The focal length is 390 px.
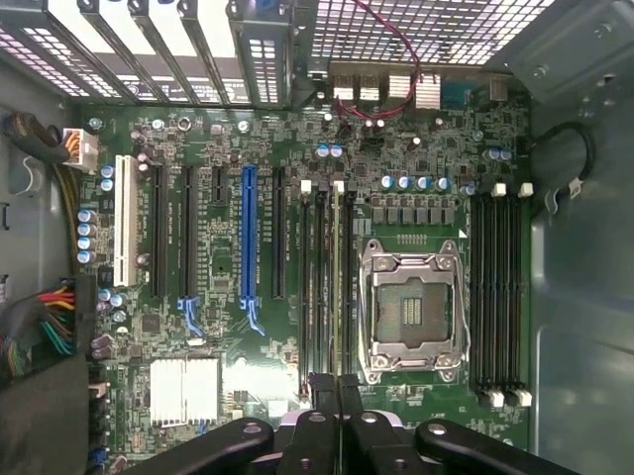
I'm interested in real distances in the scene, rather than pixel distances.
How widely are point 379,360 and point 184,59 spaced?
0.225 m

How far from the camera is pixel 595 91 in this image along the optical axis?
217 millimetres

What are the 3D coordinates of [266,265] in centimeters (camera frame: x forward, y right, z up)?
(27.5, -3.5, -1.7)

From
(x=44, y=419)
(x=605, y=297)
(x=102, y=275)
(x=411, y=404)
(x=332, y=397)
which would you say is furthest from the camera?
(x=411, y=404)

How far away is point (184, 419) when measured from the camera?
262mm

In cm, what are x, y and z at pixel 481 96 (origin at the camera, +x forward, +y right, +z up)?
(27.7, 11.9, 10.4)

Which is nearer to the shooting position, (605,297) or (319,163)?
(605,297)

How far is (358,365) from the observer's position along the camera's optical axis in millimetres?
278

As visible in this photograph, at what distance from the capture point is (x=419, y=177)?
0.285m

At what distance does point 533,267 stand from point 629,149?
0.351 ft

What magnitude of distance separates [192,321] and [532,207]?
0.261 metres

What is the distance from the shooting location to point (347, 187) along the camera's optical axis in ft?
0.877

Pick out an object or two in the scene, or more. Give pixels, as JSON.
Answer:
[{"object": "ram", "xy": [337, 277]}]

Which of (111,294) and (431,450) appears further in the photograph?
(111,294)

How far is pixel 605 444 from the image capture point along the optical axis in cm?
22.4

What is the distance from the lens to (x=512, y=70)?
241 mm

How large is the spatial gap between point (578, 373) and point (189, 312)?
0.254 meters

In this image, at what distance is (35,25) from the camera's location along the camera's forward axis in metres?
0.171
